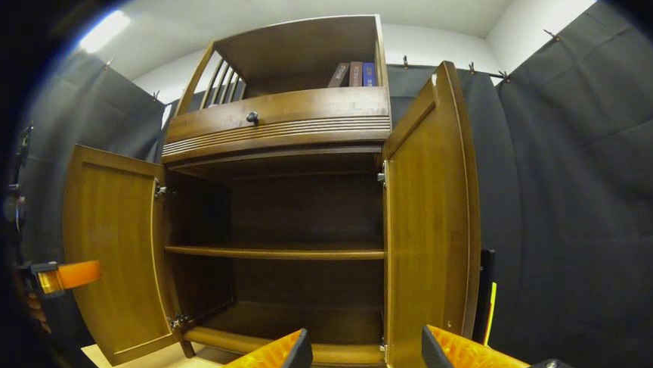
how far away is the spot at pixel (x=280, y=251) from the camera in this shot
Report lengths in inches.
18.5 in

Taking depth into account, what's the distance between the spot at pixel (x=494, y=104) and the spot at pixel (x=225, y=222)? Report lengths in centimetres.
140.8 cm

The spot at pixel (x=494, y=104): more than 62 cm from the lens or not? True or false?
true

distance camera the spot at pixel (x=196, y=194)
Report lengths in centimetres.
68.5 cm

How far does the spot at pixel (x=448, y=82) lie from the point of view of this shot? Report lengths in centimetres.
17.8 cm

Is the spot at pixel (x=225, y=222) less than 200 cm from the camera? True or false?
true

